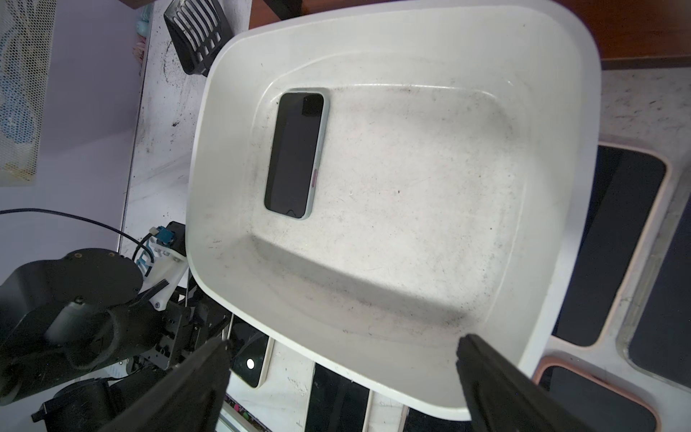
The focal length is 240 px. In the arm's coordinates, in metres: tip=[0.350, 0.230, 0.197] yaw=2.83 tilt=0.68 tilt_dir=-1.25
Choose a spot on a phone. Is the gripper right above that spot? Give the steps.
Phone: pixel (303, 107)
Spot straight below the gripper: (416, 276)
Error right in the image ≈ -0.136 m
Error up in the image ≈ 0.193 m
Image right, in the arm's axes = (cos(yaw), sin(yaw)) = (cos(2.83), sin(2.83)) = (-0.952, 0.307)
Image up, in the arm's axes = (-sin(yaw), cos(yaw)) = (-0.307, -0.952)
Move = error right × image right + error up × image up = -0.136 × (-0.952, 0.307) + 0.193 × (-0.307, -0.952) = (0.070, -0.225) m
New position = tip + move = (0.350, 0.230) + (0.070, -0.225) = (0.420, 0.005) m
Distance to move = √(0.070² + (-0.225)²) = 0.236 m
Lined up (within 0.02 m)? 0.236 ≥ 0.02, so no
